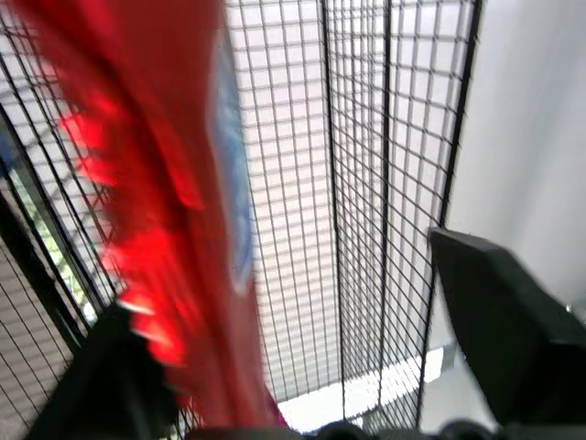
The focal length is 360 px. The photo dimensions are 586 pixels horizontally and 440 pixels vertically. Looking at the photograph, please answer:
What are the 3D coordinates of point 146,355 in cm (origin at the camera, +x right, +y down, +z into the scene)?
(-3.0, 2.8, 7.4)

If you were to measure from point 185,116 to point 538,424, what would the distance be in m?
0.089

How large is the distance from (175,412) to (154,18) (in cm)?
7.9

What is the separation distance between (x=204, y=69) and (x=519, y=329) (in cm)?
7.9

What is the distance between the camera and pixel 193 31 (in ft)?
0.224

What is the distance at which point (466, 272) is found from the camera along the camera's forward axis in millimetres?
87

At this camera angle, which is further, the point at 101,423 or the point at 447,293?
the point at 447,293

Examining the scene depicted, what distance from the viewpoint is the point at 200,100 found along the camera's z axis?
0.235 feet

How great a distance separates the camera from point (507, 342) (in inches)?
2.84

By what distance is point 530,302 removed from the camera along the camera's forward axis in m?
0.069

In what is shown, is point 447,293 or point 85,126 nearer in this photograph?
point 85,126

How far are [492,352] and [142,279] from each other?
0.076 m

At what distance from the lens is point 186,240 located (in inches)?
3.02

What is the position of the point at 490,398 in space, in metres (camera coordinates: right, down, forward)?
(0.042, 0.038, 0.077)

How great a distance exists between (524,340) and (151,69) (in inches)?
3.42

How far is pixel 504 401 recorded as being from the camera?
2.84 inches

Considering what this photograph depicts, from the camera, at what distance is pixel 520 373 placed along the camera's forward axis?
69 millimetres

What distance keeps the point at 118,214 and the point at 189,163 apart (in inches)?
0.71

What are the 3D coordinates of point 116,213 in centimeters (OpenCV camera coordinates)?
(-3.6, -0.2, 7.3)

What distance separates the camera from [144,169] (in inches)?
2.80
